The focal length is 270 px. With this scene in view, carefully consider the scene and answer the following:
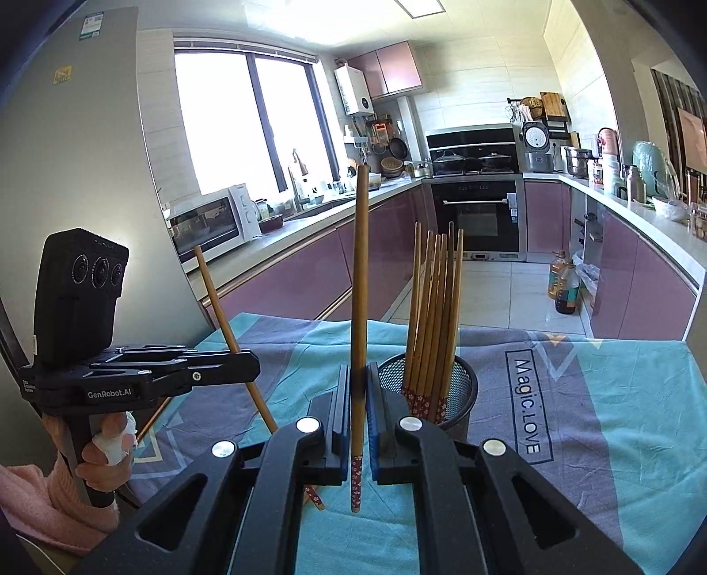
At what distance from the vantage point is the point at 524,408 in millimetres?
239

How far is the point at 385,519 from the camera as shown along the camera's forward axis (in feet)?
0.589

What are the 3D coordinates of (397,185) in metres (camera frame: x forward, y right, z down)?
(1.962, 0.321, -0.940)

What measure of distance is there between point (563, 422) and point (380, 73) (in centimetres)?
311.9

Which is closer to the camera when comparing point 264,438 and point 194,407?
point 264,438

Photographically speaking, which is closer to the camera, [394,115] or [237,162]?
[237,162]

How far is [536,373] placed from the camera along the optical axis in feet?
0.891

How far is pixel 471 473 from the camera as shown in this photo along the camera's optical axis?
6.1cm

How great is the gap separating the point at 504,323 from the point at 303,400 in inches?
60.54

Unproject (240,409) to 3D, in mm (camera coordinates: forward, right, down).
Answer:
(339, -163, 146)

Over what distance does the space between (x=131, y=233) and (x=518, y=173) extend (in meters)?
2.577

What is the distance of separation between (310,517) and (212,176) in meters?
1.681

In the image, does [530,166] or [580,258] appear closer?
[580,258]

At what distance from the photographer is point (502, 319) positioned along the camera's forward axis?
1.549 m

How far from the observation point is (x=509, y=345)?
0.320 meters

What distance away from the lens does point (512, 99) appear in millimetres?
1771

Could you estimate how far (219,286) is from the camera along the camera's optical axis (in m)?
0.750
